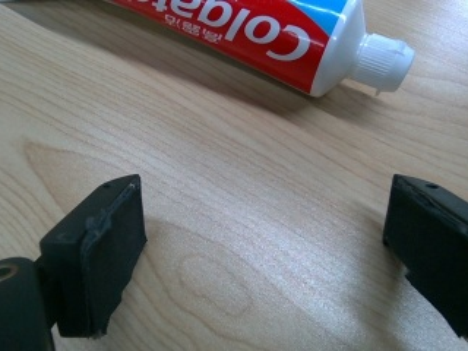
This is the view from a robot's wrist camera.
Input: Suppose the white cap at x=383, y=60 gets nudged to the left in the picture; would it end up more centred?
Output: Yes
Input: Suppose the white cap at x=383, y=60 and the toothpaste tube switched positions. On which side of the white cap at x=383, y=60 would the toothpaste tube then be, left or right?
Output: Right
